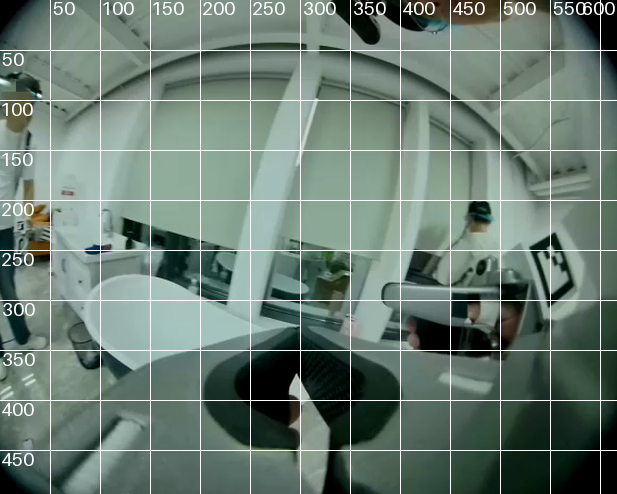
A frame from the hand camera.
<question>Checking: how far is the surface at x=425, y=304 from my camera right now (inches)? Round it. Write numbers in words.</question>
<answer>five inches</answer>
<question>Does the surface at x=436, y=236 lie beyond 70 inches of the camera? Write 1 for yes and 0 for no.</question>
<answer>0</answer>
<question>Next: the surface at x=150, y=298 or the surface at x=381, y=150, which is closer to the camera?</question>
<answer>the surface at x=150, y=298</answer>
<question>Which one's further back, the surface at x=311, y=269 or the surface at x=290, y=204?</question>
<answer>the surface at x=311, y=269</answer>
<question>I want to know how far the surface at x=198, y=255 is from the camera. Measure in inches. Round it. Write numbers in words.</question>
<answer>fifty-one inches</answer>
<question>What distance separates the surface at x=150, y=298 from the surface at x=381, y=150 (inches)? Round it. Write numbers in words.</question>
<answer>eighty inches</answer>
